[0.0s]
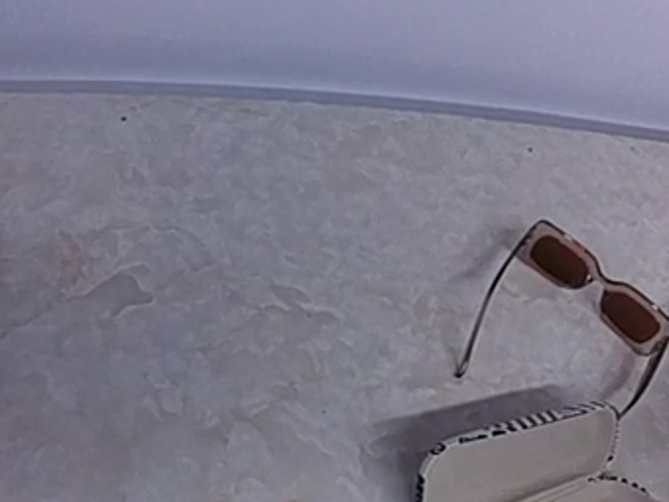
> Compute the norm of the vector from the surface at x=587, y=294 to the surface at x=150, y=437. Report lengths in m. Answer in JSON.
{"answer_m": 0.377}
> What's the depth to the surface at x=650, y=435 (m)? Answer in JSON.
{"answer_m": 0.484}
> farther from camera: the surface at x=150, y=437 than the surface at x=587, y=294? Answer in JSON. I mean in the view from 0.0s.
{"answer": false}
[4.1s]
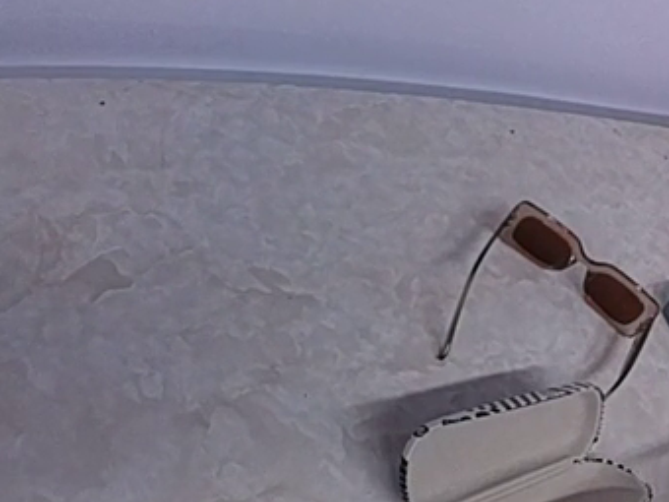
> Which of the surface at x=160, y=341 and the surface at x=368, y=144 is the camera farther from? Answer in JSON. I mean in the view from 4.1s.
{"answer": "surface at x=368, y=144"}
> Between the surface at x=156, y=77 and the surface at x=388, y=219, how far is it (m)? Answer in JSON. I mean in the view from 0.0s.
{"answer_m": 0.238}
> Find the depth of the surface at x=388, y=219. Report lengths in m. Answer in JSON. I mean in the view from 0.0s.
{"answer_m": 0.540}
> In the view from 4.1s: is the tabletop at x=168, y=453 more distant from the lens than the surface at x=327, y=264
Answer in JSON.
{"answer": false}
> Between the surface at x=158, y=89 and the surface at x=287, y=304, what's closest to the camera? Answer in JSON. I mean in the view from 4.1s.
{"answer": "surface at x=287, y=304"}
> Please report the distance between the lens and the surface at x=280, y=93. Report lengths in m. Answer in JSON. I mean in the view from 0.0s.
{"answer_m": 0.624}
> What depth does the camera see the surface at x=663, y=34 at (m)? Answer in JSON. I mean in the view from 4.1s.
{"answer_m": 0.730}
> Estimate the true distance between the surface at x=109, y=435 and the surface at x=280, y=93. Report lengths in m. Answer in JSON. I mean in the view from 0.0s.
{"answer_m": 0.365}
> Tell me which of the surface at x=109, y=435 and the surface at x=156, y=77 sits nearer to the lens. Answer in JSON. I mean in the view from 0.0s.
{"answer": "surface at x=109, y=435"}
